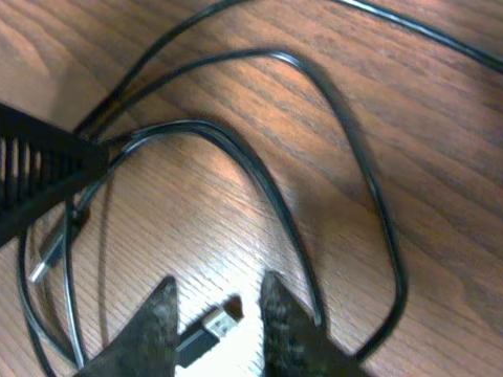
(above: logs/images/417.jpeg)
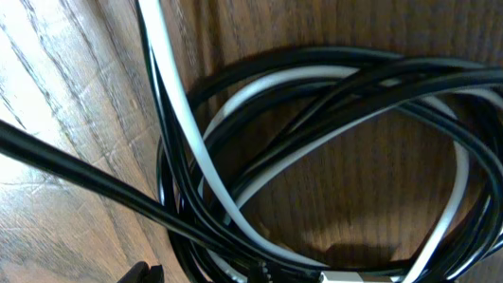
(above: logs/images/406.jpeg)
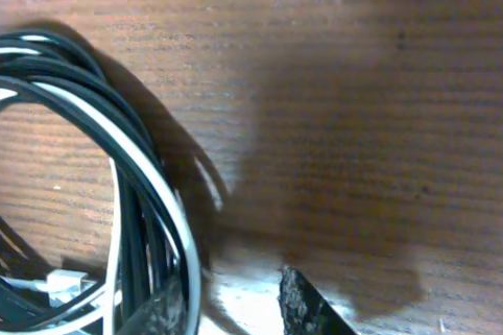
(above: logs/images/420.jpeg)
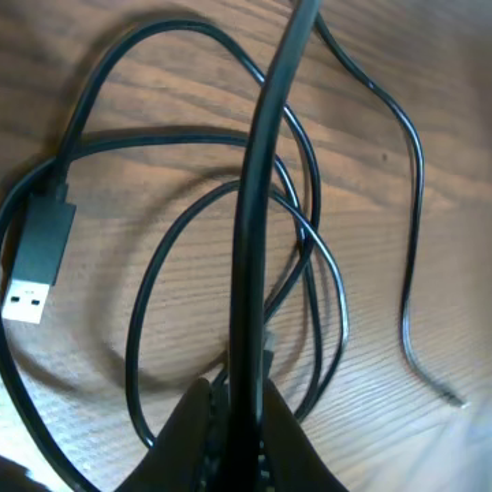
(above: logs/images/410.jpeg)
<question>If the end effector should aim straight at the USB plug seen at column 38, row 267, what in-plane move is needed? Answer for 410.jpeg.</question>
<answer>Left by 6.1 centimetres and up by 0.5 centimetres</answer>
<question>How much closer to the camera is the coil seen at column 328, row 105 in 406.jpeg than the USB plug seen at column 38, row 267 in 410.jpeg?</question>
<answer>6.2 centimetres</answer>
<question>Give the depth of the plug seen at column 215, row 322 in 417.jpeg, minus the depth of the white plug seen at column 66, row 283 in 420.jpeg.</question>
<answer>3.3 centimetres</answer>
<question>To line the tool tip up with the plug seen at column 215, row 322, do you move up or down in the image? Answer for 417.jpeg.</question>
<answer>Down</answer>
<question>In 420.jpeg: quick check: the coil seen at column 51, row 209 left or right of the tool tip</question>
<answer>Left</answer>
